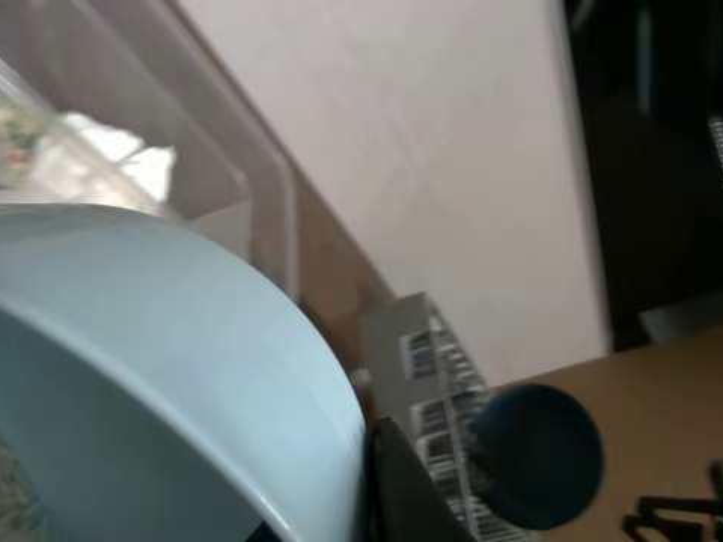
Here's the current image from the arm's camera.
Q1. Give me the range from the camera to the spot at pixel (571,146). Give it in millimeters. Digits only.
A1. 698

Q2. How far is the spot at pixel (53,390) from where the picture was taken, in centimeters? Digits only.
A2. 9.8

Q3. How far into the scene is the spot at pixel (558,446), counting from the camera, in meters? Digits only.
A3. 0.687

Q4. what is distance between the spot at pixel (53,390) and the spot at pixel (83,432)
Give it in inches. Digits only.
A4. 0.4

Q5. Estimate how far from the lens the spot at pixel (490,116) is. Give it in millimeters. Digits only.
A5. 648

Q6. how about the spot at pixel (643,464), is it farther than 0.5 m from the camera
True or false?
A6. true

